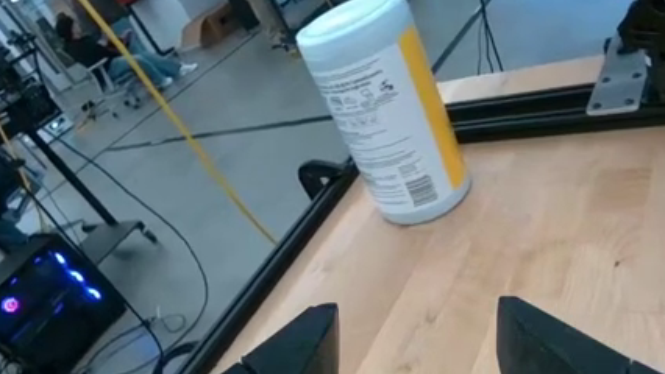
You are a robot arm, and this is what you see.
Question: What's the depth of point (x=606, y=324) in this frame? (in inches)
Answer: 13.1 inches

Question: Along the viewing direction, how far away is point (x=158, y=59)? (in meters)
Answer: 5.733 meters

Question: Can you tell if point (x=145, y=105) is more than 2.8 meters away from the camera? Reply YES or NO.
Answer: YES

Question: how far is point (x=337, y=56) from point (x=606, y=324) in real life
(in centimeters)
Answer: 29.6 centimeters

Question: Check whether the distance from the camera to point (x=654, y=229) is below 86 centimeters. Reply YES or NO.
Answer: YES

